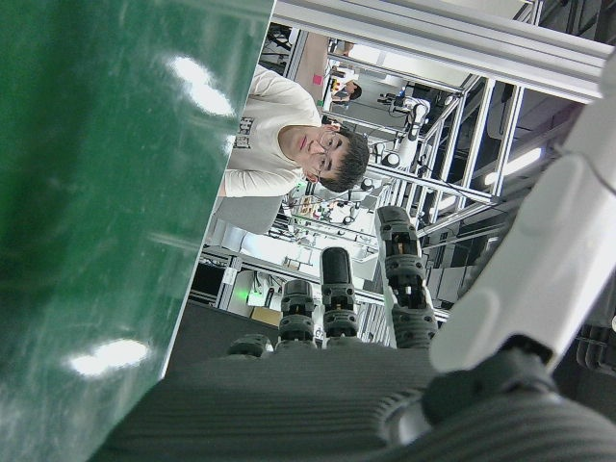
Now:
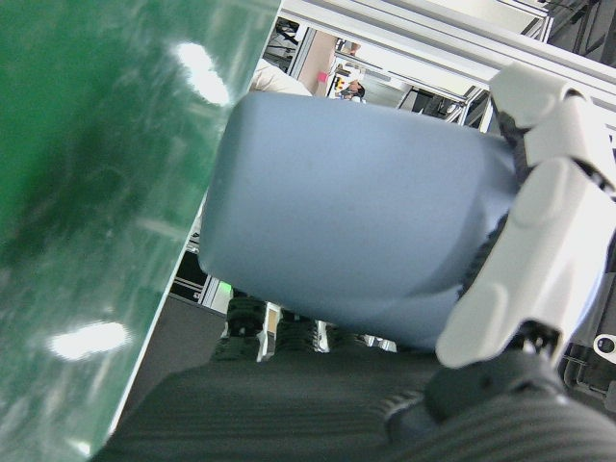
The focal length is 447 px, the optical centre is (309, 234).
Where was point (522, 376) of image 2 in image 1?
on the gripper
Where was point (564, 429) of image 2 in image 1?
on the gripper
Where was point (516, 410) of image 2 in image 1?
on the gripper
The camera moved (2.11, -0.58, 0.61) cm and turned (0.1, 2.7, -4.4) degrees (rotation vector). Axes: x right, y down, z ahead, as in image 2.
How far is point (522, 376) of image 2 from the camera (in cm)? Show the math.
In image 1: it moves with the camera, so can't triangulate
Depth by eye: about 8.5 cm
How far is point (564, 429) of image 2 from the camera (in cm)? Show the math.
In image 1: it moves with the camera, so can't triangulate
Depth by eye: about 7.8 cm
